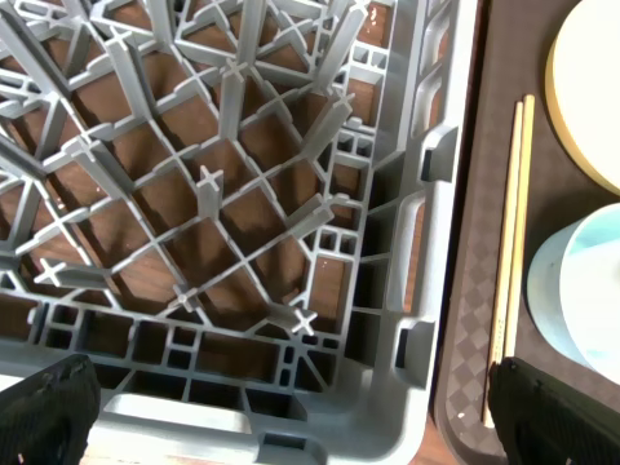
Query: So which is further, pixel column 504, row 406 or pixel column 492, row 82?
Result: pixel column 492, row 82
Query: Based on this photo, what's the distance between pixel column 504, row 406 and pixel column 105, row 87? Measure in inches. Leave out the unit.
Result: 11.0
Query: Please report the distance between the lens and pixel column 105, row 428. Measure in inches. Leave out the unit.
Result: 6.0
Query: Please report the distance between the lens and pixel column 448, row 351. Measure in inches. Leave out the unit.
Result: 11.4
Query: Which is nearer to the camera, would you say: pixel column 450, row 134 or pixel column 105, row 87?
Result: pixel column 450, row 134
